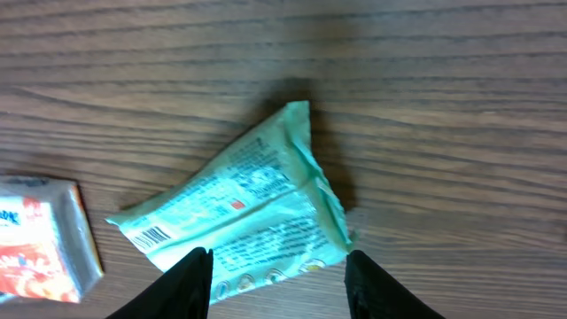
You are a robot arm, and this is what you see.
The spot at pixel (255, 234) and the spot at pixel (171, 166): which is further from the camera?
As for the spot at pixel (255, 234) and the spot at pixel (171, 166), the farther away is the spot at pixel (171, 166).
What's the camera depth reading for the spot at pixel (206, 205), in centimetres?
Looking through the camera, the spot at pixel (206, 205) is about 13.2 cm away.
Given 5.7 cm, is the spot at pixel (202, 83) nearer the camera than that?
no
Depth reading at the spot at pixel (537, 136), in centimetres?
The distance between the camera and the spot at pixel (537, 136) comes out to 12.7 cm.
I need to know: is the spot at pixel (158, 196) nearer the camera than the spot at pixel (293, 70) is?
no
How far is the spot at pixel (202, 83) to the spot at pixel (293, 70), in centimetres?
From the spot at pixel (202, 83) to the spot at pixel (293, 70) it is 4.3 cm.
